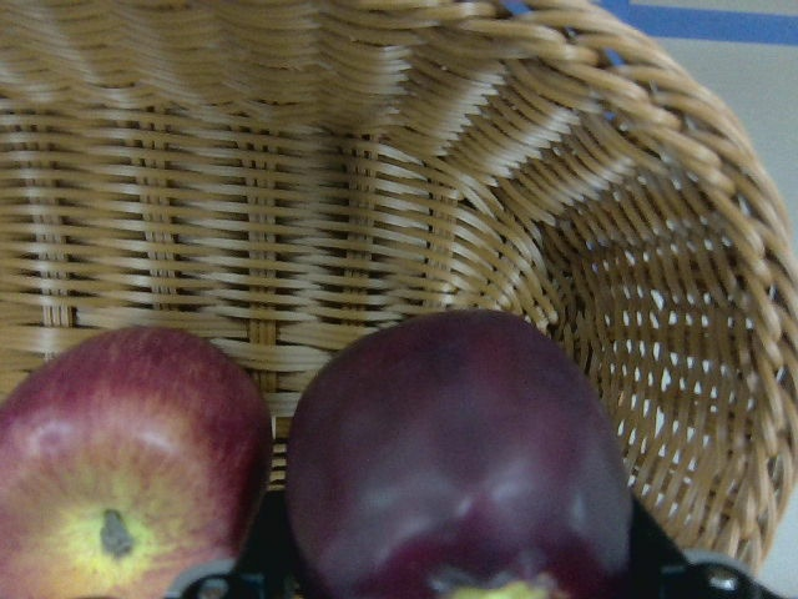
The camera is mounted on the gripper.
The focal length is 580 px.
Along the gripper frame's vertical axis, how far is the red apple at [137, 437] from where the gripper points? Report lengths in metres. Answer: Jog 0.029 metres up.
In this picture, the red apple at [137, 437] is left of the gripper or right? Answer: Looks like left.
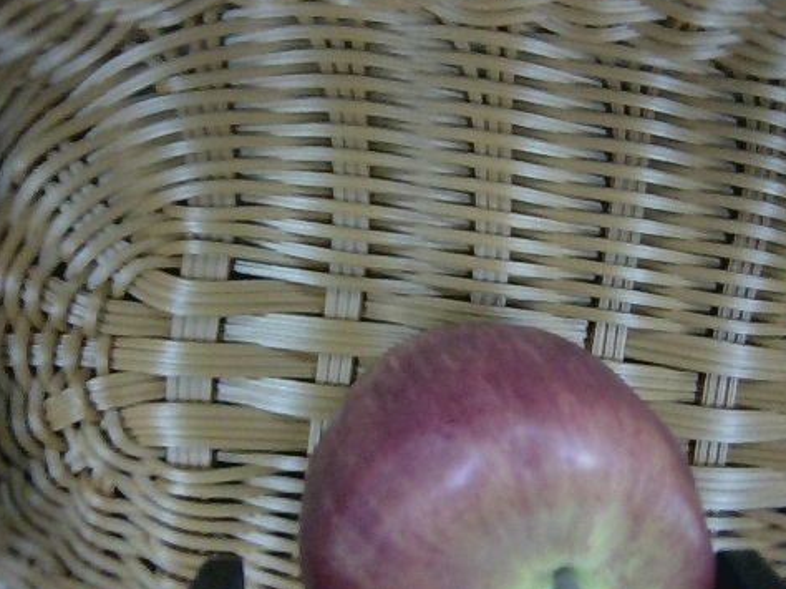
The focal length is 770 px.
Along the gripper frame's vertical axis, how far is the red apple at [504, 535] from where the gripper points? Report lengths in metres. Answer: Jog 0.023 metres up.
